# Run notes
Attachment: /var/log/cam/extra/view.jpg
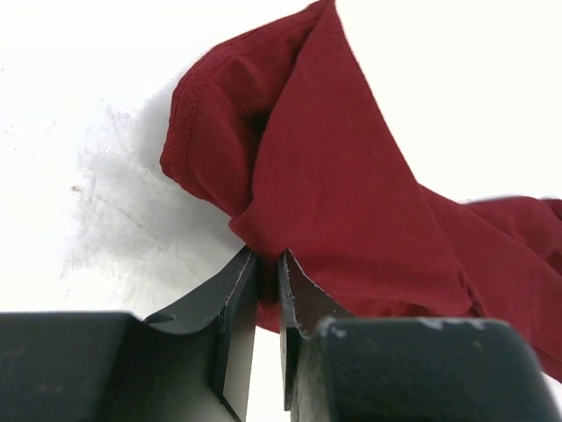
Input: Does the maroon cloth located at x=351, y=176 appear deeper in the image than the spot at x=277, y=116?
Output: Yep
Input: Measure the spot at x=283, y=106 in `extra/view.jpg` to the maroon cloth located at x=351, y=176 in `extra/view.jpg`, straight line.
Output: 59 mm
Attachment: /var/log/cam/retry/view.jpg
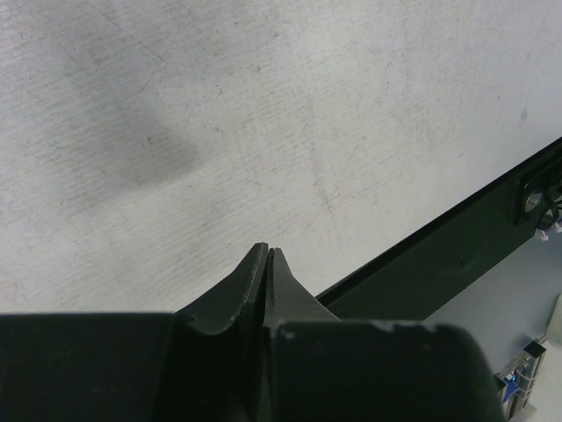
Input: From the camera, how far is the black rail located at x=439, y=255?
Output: 374 mm
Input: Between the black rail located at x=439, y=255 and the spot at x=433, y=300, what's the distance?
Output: 71 mm
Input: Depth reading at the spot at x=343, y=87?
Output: 222 mm
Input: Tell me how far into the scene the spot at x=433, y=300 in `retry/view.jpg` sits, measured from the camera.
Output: 412 mm
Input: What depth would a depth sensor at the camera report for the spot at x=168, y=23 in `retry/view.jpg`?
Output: 160 mm
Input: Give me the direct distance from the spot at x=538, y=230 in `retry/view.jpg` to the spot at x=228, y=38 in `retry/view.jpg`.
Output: 496 mm
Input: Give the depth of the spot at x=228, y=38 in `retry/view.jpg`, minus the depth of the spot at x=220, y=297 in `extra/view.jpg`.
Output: 86 mm
